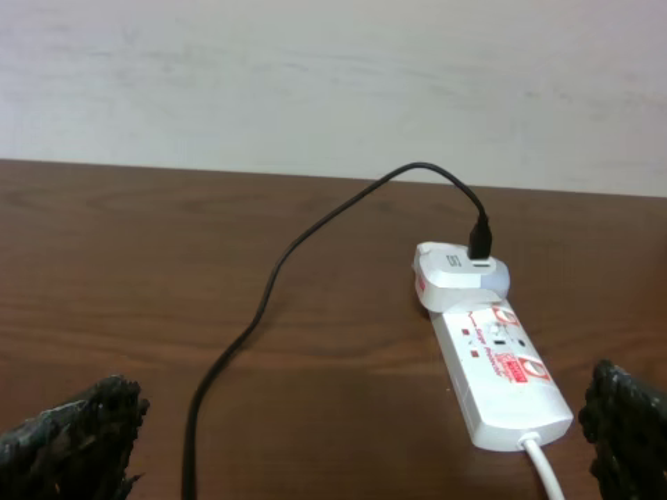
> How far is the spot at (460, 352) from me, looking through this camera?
30.8 centimetres.
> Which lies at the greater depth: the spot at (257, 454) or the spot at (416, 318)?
That's the spot at (416, 318).
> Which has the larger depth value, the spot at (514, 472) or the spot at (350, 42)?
the spot at (350, 42)
